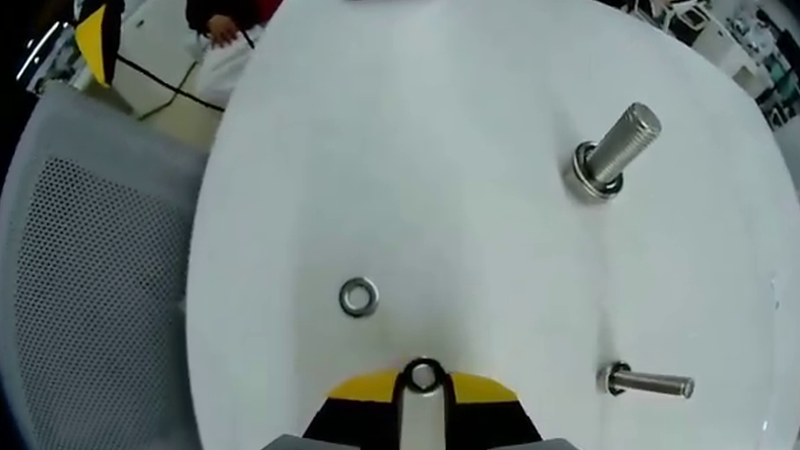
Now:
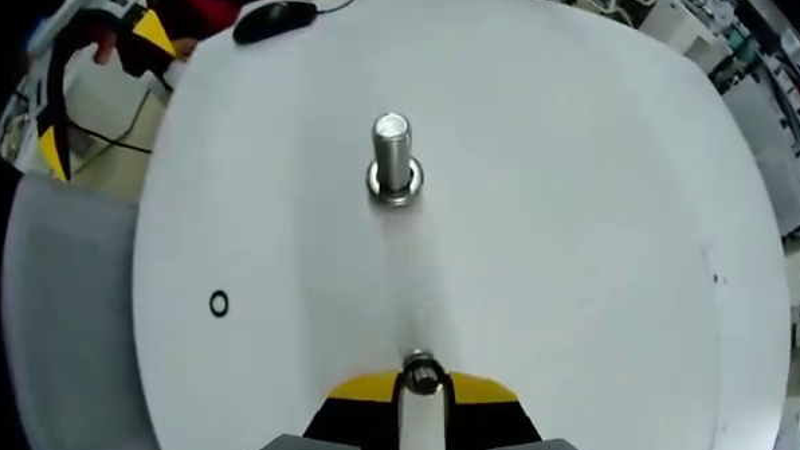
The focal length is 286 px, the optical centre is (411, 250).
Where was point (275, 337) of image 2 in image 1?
[452, 348]
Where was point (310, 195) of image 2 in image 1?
[496, 170]
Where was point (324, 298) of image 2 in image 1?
[522, 299]
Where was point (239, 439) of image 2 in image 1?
out of view
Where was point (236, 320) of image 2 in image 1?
[387, 323]
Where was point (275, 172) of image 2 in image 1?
[443, 134]
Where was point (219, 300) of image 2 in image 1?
[357, 292]
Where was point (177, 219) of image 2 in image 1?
[279, 173]
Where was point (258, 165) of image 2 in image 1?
[414, 122]
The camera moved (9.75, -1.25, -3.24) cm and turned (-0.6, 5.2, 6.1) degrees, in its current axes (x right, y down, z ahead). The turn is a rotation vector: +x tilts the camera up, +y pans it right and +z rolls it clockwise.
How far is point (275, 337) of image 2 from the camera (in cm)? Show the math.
Same point in image 1: (452, 348)
Lens distortion: too large to triangulate
Estimated depth ≈ 16.0 cm
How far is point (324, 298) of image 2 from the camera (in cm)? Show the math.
Same point in image 1: (522, 299)
Lens distortion: small
Corrected for the turn = (522, 299) rotated by (0.6, -5.2, -6.1) degrees = (497, 284)
Disparity in x = 497 - 324 = 173 px
Pixels from centre = 497 - 411 = 86 px
Depth = (focal length × move right - pixels from centre × move ahead) / disparity = (286 × 9.75 - 86 × (-3.24)) / 173 = (2788.5 - (-278.64)) / 173 = 3067.14 / 173 = 17.7 cm
